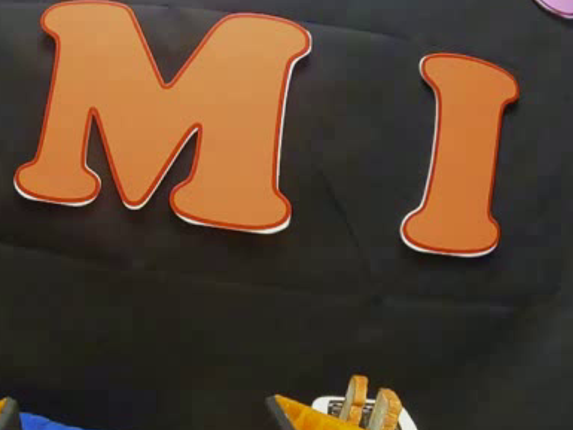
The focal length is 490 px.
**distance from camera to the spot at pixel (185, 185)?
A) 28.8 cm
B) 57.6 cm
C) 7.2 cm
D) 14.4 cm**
B

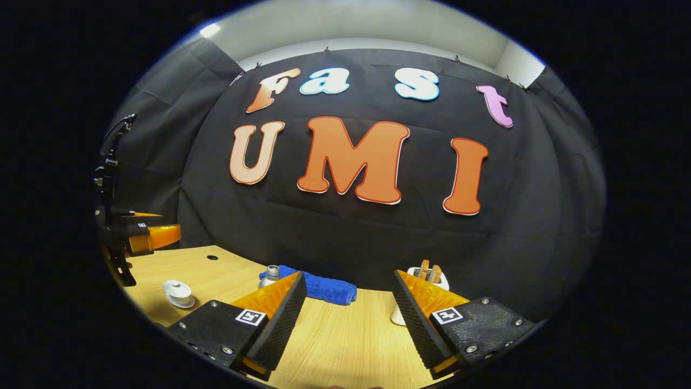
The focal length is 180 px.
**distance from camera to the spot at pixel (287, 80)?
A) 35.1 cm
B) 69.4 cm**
B

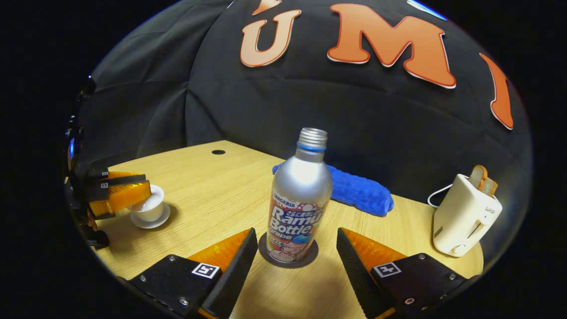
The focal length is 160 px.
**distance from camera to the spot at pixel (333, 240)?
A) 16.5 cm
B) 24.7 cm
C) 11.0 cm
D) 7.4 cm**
B

